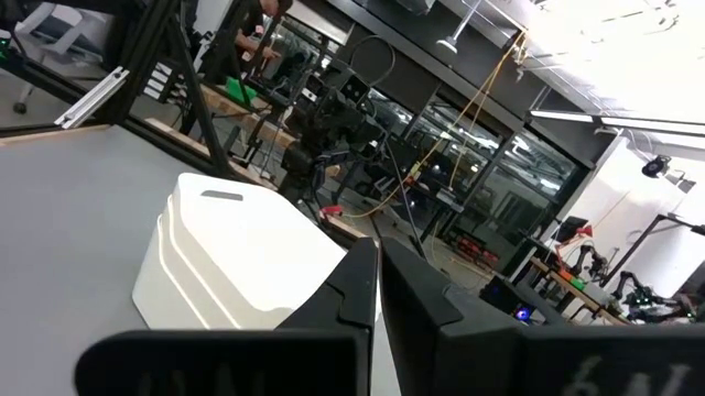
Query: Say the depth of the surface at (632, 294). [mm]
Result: 3050 mm
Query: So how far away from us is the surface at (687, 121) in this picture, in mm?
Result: 3349 mm
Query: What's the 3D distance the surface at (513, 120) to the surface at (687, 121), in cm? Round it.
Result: 151 cm
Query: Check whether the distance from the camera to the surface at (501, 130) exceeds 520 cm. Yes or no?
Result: No
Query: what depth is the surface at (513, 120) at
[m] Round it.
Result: 4.09 m
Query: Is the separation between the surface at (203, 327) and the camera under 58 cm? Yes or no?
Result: Yes
